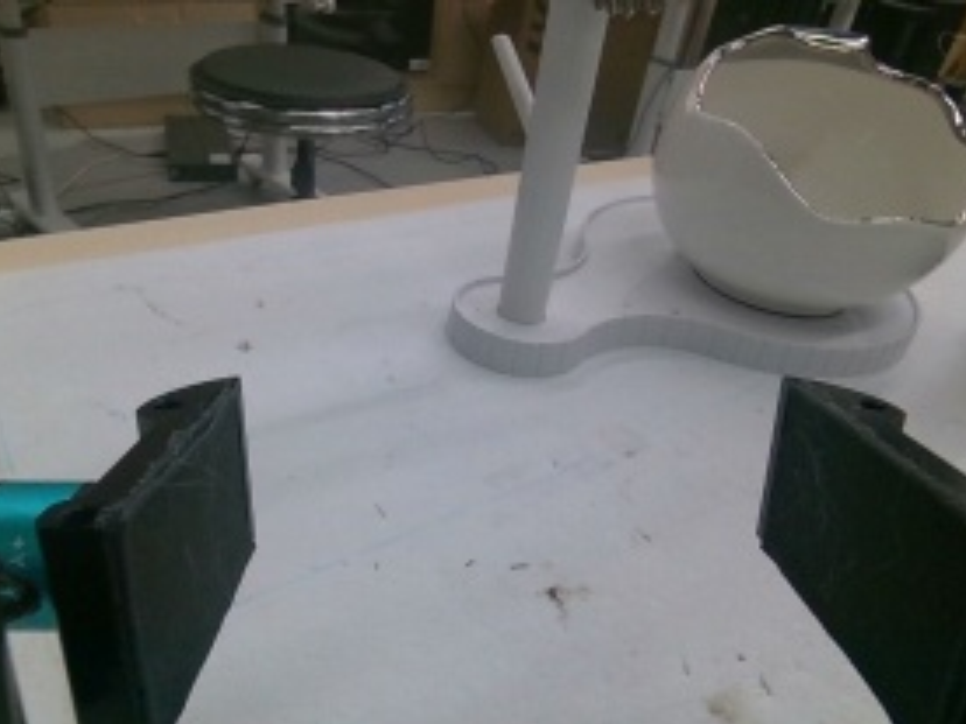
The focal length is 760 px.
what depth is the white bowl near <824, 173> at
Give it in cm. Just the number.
37.1
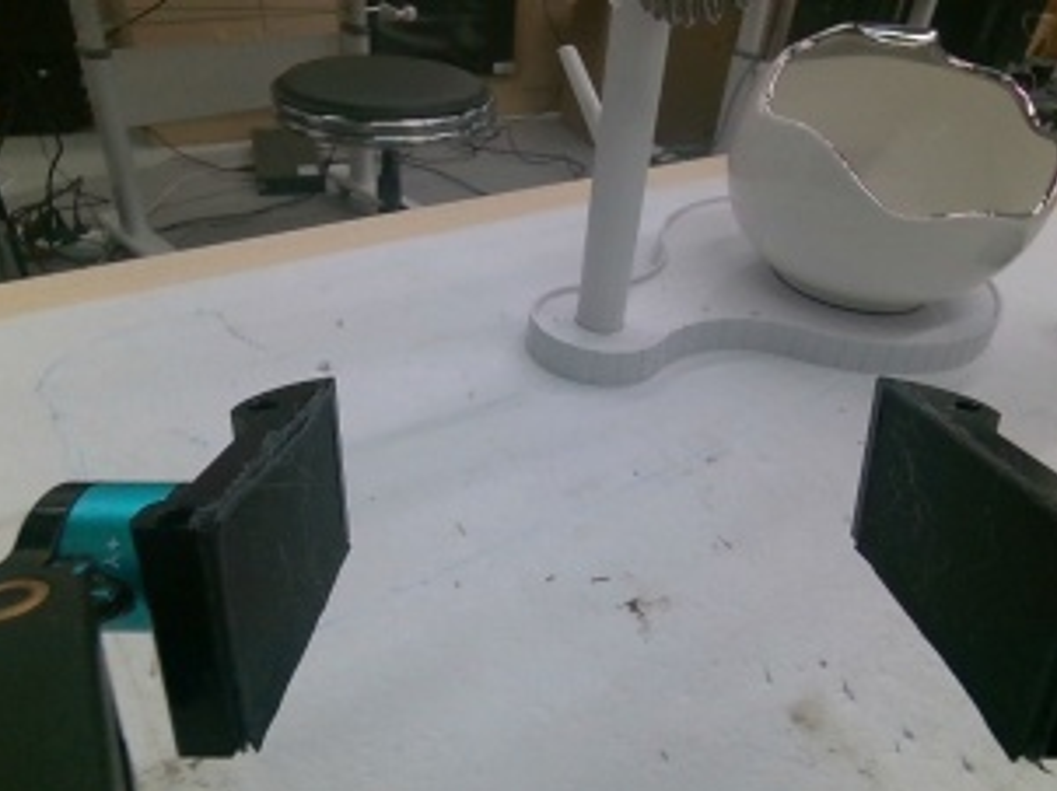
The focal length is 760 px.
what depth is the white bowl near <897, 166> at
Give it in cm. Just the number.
37.0
